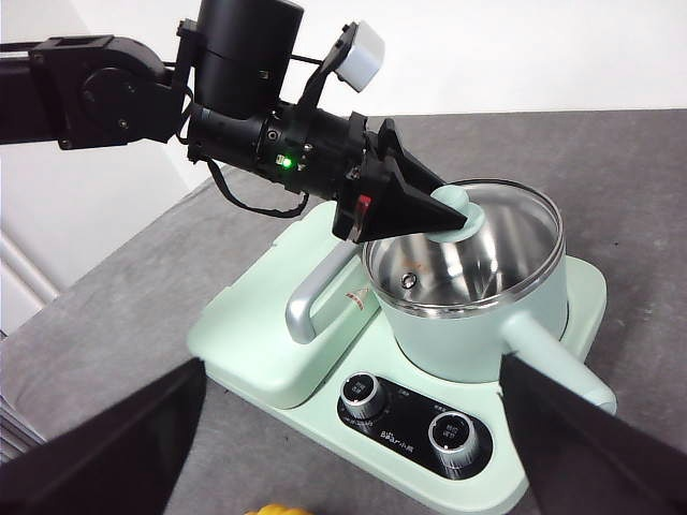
Question: Is the lid seen at (427, 278) further left than the gripper is?
1: No
2: Yes
Answer: 1

Question: How far forward must the end effector still travel before its fingertips come level with the lid seen at (427, 278)?
1: 12 cm
2: 24 cm
Answer: 2

